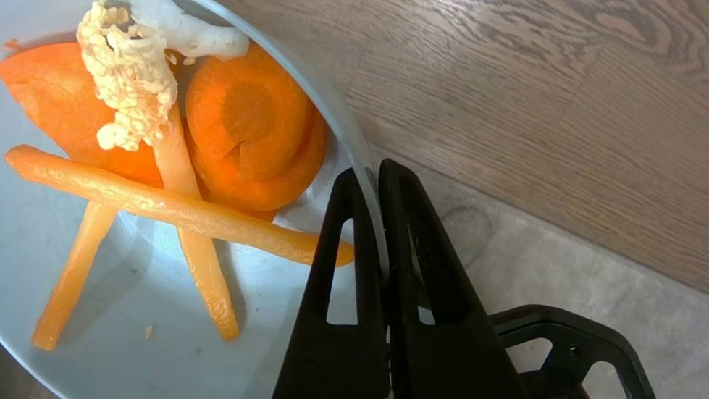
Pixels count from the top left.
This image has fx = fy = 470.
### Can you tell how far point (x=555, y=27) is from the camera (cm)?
Approx. 66.0 cm

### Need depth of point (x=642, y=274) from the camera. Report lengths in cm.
Approx. 77.7 cm

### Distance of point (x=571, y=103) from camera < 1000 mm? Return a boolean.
True

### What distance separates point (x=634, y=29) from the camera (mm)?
Approx. 654 mm

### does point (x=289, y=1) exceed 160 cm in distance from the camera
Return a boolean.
False

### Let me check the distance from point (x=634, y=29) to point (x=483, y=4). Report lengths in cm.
Approx. 21.1 cm

